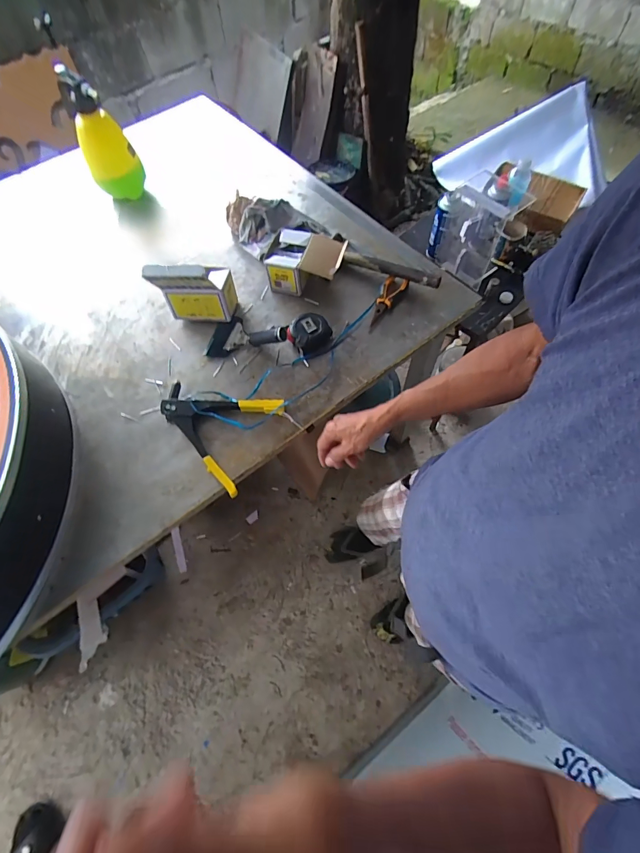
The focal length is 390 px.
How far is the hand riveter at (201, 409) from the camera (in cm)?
73.0
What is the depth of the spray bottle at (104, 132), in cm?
98.5
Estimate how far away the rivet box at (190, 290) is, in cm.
80.6
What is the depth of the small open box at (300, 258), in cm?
86.9
